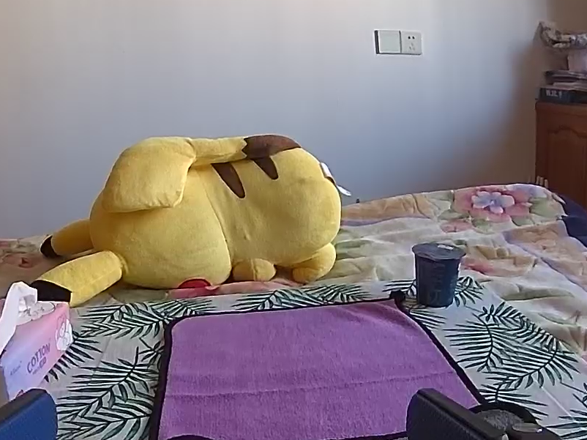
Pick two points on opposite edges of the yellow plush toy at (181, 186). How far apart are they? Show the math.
Real size ≈ 21.1 cm
Endpoints: (177, 137), (191, 279)
Apparent size = √((191 − 177)² + (279 − 137)²) = 143 px
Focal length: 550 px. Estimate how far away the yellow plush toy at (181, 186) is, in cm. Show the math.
Distance from the camera = focal length × real size ÷ apparent size = 550 × 21.1 ÷ 143 = 81.2 cm
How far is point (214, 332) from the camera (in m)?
0.599
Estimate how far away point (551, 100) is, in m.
1.688
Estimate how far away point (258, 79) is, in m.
1.701
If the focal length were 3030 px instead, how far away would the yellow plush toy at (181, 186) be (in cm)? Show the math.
Distance from the camera = focal length × real size ÷ apparent size = 3030 × 21.1 ÷ 143 = 447.1 cm
